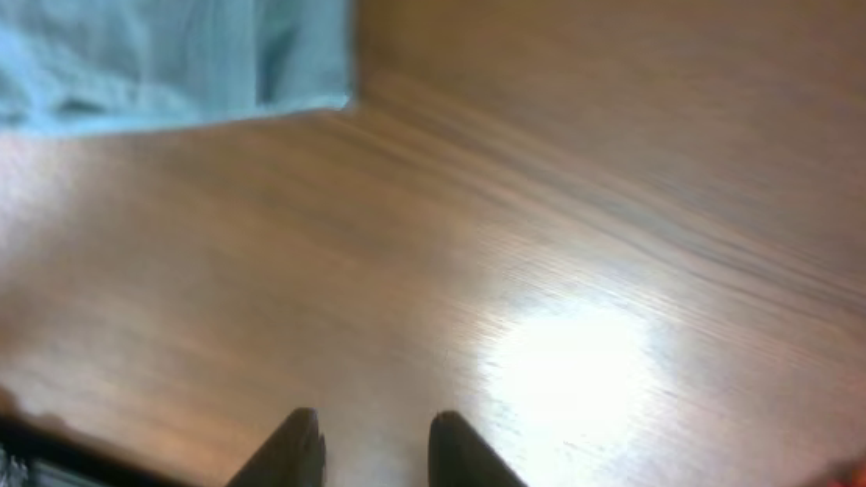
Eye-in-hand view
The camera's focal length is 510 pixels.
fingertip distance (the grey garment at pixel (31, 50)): 10.6 inches
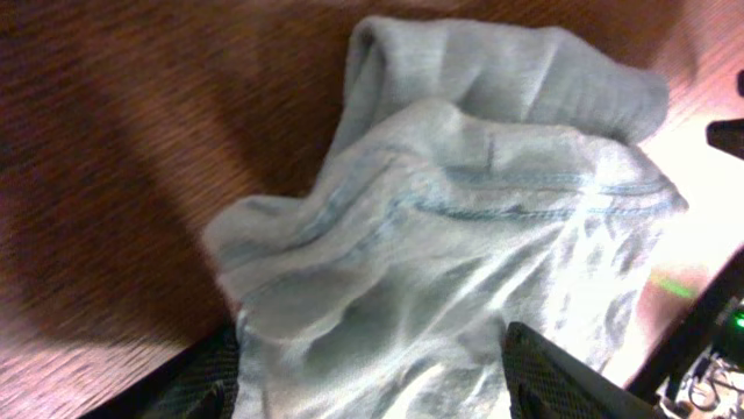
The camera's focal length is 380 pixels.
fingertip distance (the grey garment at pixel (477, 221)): 1.6 inches
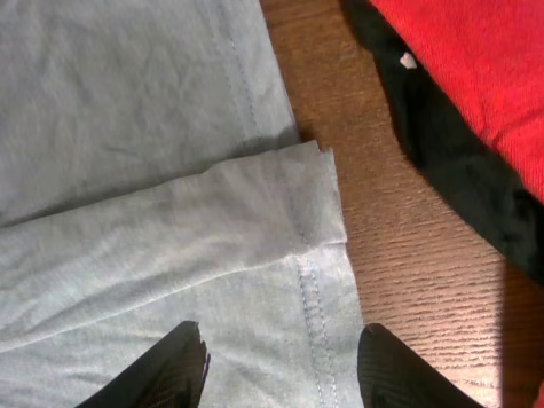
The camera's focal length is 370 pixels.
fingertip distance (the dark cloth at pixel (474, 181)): 3.4 inches
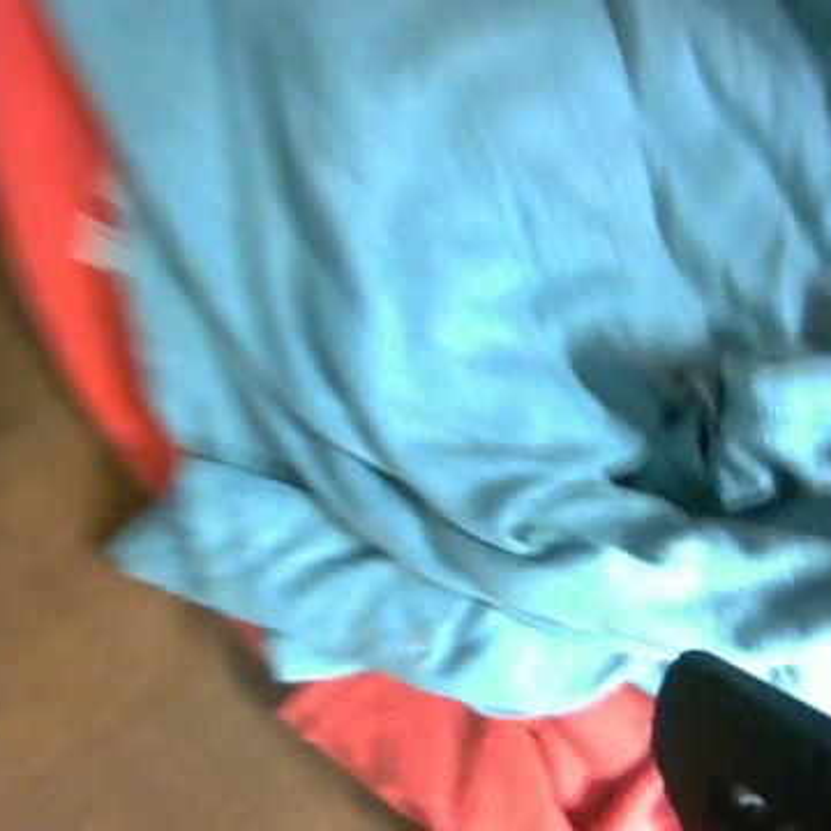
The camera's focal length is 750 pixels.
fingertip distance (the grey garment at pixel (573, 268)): 7.9 inches
